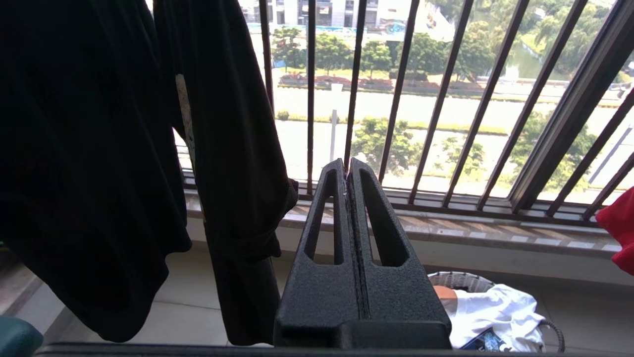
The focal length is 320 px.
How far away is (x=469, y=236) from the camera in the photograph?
113.6 centimetres

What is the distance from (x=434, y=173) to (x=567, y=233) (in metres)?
0.529

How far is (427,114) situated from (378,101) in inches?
6.31

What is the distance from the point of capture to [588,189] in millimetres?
1113

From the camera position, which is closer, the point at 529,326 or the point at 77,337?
the point at 529,326

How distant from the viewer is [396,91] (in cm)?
97.6

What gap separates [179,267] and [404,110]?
108.3 centimetres

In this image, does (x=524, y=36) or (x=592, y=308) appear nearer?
(x=524, y=36)

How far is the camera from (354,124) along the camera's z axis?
3.547 ft

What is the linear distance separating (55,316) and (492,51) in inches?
67.00

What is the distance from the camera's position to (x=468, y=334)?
0.825 meters

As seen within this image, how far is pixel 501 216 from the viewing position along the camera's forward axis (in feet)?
3.828

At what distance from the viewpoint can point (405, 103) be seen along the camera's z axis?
100.5cm

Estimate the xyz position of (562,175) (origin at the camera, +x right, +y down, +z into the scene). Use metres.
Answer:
(0.848, -0.020, 1.099)

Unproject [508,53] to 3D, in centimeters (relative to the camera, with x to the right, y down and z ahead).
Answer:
(52.4, -34.6, 86.9)

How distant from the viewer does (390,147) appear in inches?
43.73

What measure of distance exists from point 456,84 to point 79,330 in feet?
5.161

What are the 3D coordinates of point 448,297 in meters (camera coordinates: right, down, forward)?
(0.373, 0.326, 0.904)

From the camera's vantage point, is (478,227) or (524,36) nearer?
(524,36)

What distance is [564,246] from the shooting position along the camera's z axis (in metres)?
1.102

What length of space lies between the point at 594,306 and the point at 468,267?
0.454 meters
